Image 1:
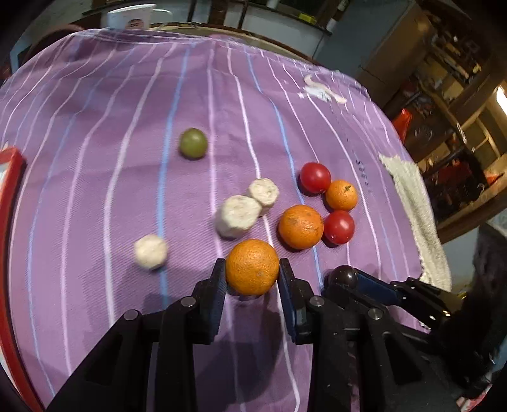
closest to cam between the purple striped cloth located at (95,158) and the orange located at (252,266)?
The orange.
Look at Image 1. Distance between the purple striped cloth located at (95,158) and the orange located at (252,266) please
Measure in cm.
16.8 cm.
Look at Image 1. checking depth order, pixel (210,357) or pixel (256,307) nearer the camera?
Pixel (210,357).
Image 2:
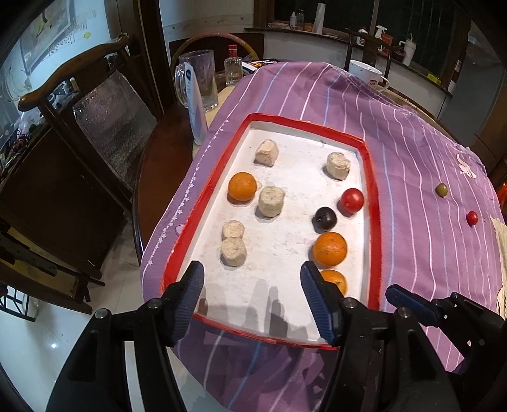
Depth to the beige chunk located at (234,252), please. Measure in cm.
17.6 cm.
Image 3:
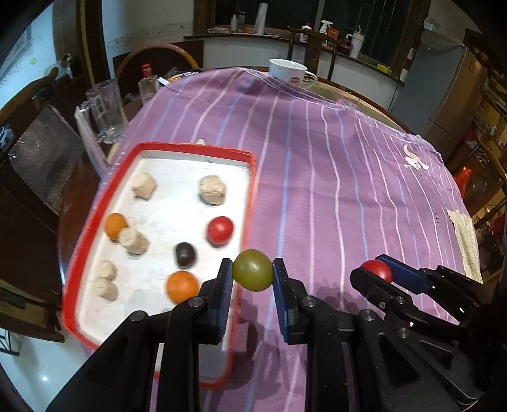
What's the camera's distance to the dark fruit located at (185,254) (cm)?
19.2 cm.
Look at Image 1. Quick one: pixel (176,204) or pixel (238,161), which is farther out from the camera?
Pixel (238,161).
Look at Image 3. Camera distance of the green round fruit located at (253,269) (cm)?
10.6 cm.
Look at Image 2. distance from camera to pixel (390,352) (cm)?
4.5 cm.
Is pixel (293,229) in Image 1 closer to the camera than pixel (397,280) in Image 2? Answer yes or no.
Yes.
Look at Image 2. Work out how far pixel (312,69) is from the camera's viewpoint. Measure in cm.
36.7 cm.
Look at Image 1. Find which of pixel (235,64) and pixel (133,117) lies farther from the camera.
Pixel (235,64).
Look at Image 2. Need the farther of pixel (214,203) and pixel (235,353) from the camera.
Pixel (214,203).
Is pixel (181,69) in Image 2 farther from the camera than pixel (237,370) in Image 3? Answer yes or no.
Yes.
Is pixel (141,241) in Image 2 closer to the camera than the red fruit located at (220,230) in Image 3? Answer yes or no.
No.
